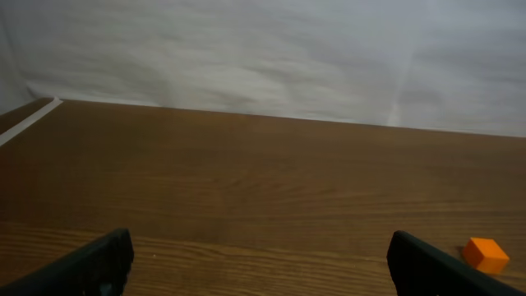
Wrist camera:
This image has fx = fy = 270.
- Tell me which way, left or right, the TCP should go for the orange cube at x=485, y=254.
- Right
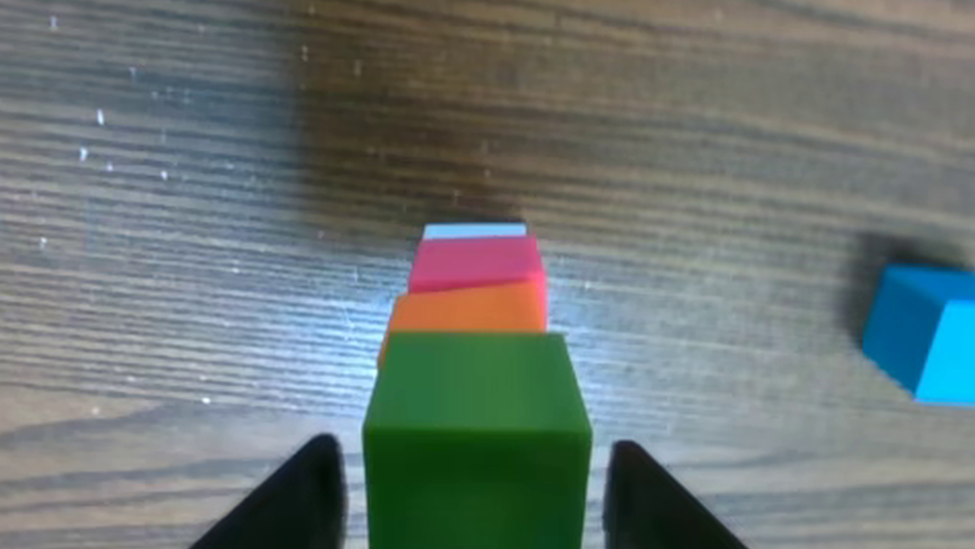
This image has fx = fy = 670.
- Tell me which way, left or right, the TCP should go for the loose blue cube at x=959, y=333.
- Right
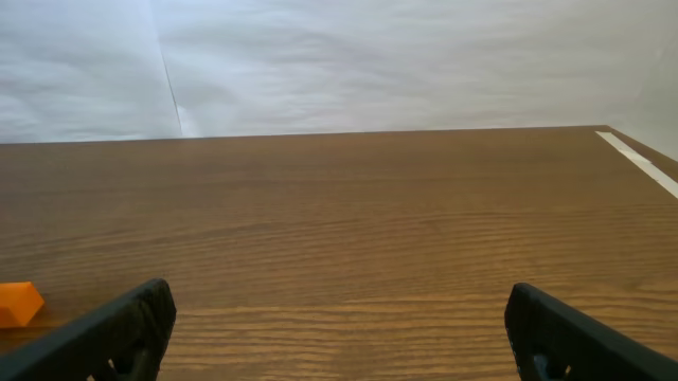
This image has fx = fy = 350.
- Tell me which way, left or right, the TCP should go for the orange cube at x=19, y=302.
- Left
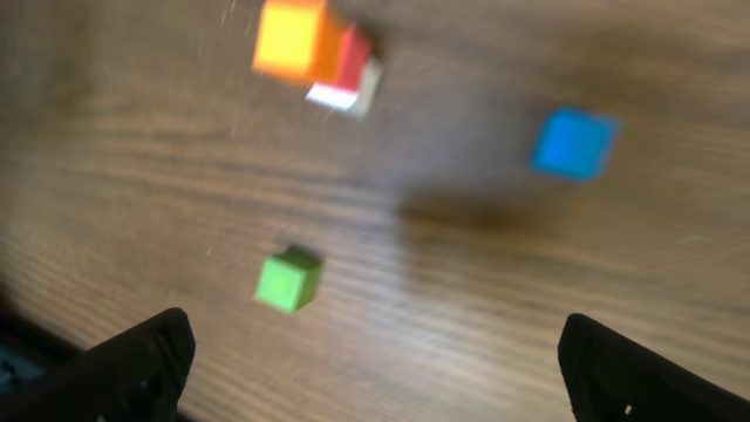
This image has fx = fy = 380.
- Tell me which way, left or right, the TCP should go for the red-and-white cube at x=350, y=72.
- Left
